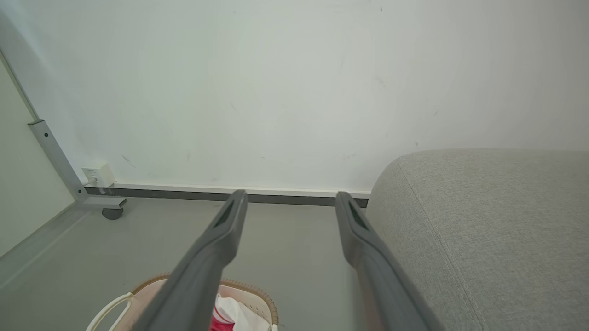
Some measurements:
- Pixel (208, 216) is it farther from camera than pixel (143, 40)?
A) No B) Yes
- B) Yes
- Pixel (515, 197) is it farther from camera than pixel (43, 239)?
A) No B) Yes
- A) No
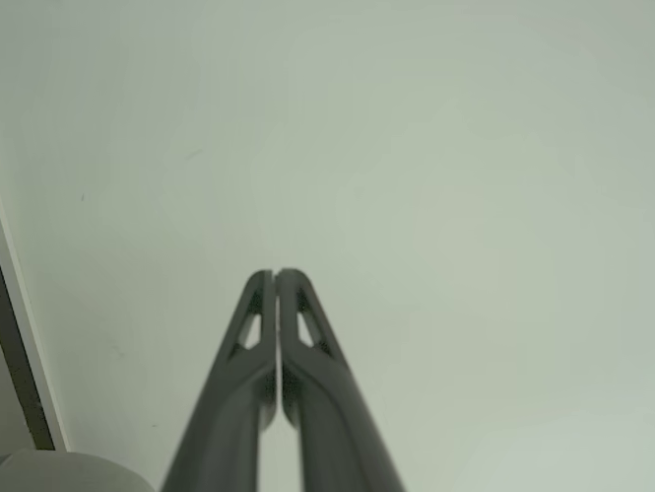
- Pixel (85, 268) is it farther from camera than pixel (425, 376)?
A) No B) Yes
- A) No
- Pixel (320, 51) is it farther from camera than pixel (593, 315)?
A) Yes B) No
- B) No
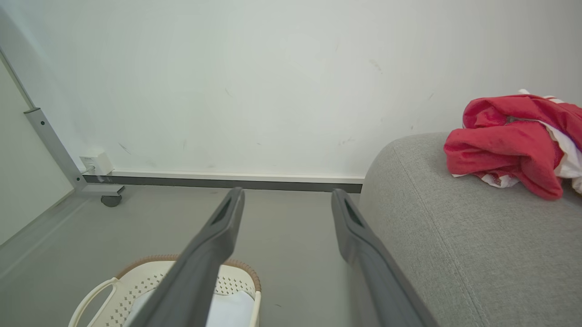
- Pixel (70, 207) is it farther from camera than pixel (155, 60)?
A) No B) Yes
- B) Yes
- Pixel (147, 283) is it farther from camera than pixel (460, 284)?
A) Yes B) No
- A) Yes
